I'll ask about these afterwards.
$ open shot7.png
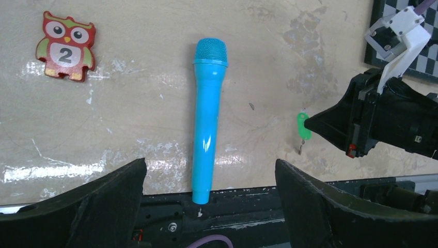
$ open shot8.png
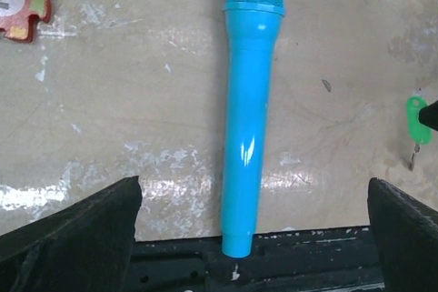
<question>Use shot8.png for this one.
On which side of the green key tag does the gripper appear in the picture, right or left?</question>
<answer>left</answer>
